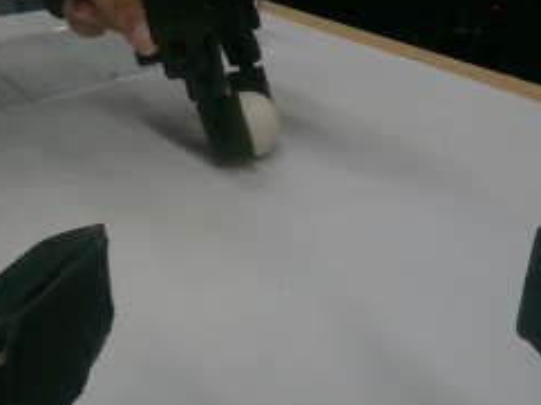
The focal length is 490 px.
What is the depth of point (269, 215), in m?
0.26
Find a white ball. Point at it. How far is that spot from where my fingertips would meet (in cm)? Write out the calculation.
Where the fingertips would meet: pixel (303, 251), depth: about 11.2 cm
White ball: pixel (260, 112), depth: about 28.7 cm
Forward = object depth - fingertip depth = 28.7 - 11.2 = 17.5 cm
Right of the fingertips: about -1.2 cm
Down from the fingertips: about -7.1 cm
Distance = sqrt(forward^2 + right^2 + down^2) = sqrt(17.5^2 + (-1.2)^2 + (-7.1)^2) = 18.9 cm
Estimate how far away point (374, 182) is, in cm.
28.8
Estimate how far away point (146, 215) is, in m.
0.26
